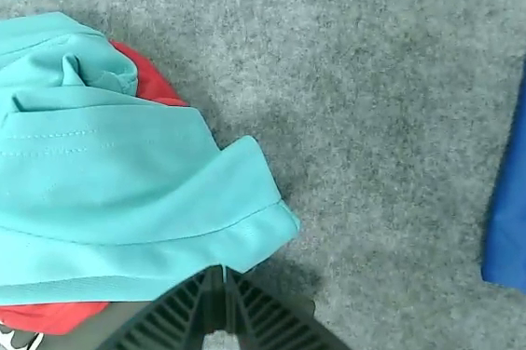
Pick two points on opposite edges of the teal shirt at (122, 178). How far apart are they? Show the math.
Real span: about 12.1 cm
Endpoints: (118, 51), (126, 299)
Span in the image = sqrt((126 - 118)^2 + (299 - 51)^2) = 248 px
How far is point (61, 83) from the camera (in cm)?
18.2
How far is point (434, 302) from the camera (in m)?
0.263
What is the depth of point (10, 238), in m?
0.165
